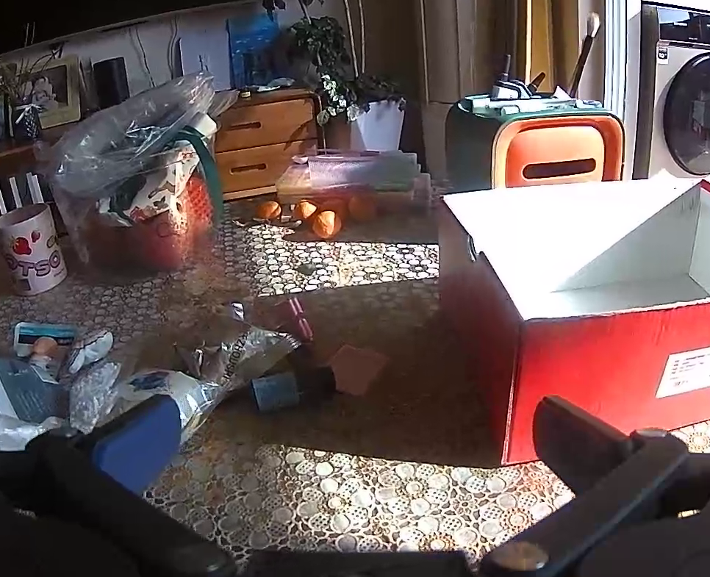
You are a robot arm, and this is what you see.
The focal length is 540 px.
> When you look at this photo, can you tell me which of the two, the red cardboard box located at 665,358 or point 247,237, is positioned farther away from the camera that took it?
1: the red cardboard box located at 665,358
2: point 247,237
2
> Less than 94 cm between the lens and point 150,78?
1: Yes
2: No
2
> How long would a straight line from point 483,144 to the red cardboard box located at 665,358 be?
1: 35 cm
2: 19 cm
1
